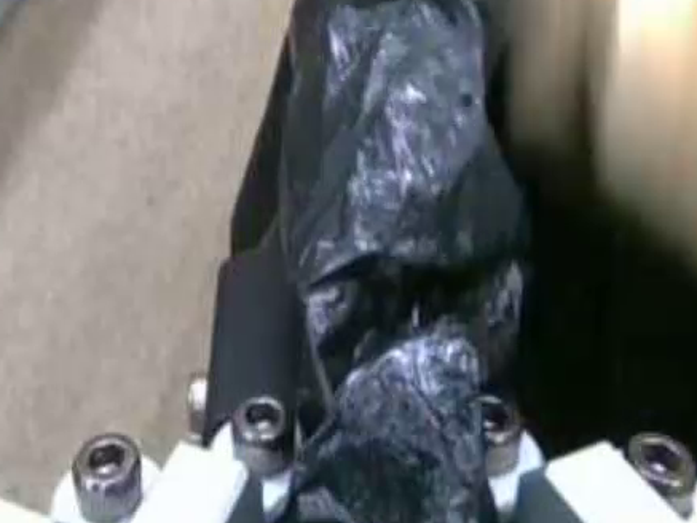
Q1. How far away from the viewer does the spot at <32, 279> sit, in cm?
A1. 47.7

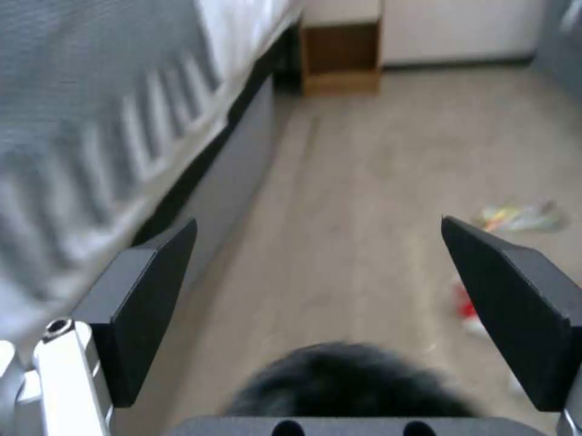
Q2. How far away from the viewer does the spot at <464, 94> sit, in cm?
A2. 145.4

